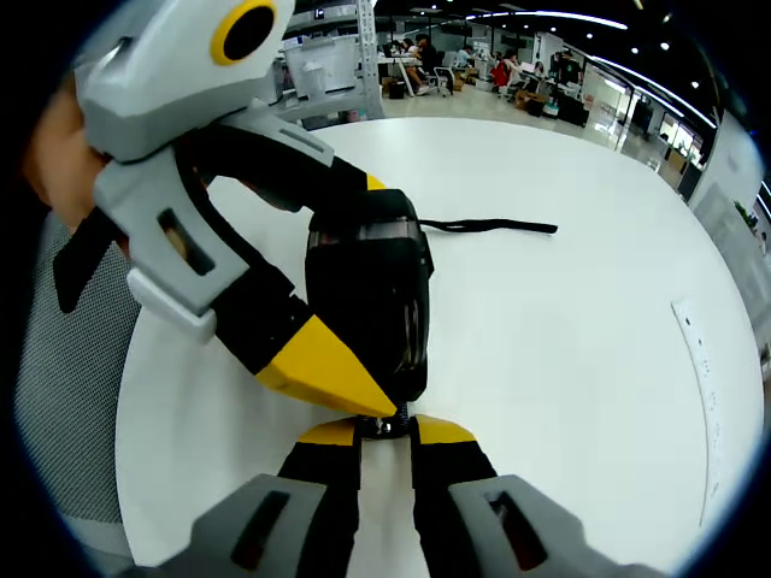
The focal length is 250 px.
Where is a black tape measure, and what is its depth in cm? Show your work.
Pixel: (368, 289)
Opposite edges: (307, 296), (429, 296)
Span in pixels = 429 - 307 = 122 px
Actual span ~ 4.1 cm
Depth = focal length * actual span / span in pixels = 250 * 4.1 / 122 = 8.4 cm
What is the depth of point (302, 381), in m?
0.07
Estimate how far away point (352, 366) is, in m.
0.08
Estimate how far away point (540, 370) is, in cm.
12.7
